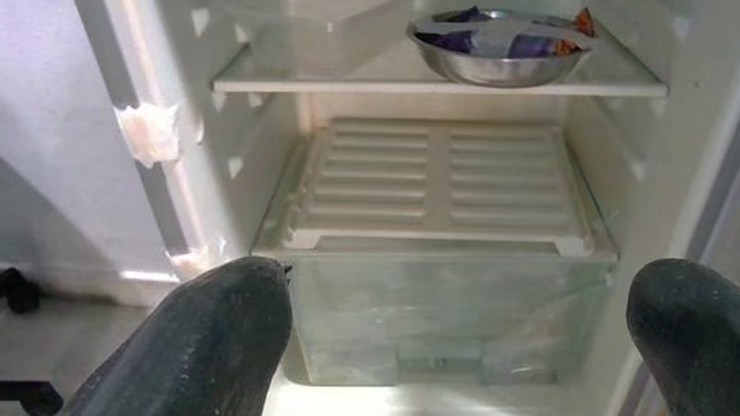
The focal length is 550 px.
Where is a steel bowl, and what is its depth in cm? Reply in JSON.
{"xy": [503, 49], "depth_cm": 43.0}
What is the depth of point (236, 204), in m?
0.51
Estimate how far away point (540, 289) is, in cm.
59.5
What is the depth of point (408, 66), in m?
0.47
